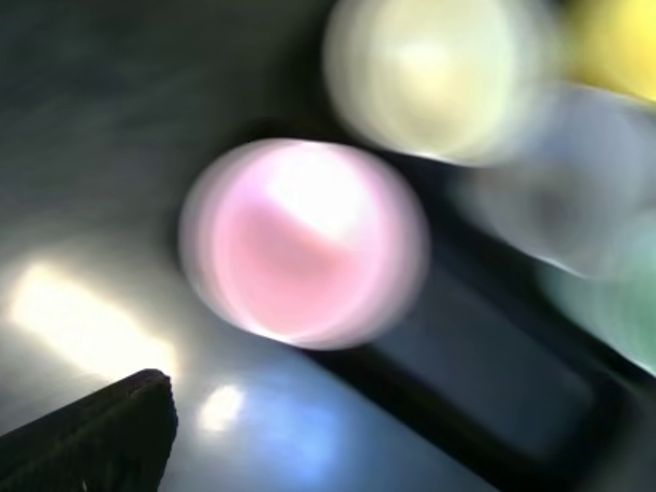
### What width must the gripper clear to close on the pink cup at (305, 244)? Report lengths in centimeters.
It's about 8.0 cm across.

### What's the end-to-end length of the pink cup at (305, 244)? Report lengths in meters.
I'd guess 0.133 m.

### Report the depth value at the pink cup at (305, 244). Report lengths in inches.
Roughly 8.5 in from the viewpoint.

